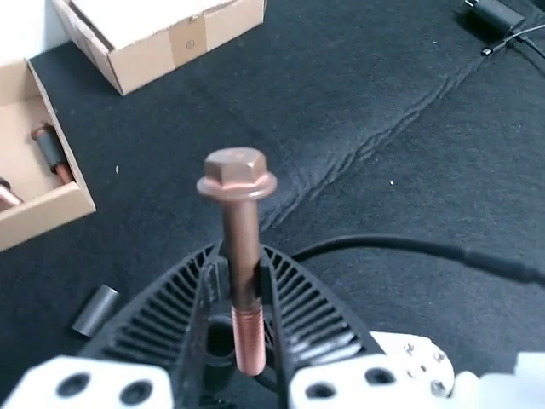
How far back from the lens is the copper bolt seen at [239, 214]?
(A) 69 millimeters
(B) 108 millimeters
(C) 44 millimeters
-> B
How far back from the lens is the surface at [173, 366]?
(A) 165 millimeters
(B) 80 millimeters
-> B
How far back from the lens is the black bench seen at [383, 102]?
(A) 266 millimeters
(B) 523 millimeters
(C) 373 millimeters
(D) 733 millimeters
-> C
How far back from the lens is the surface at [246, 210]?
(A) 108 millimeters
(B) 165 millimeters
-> A
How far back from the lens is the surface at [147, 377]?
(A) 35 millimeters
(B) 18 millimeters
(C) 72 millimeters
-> C
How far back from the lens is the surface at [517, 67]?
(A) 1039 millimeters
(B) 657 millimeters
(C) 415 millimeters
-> C
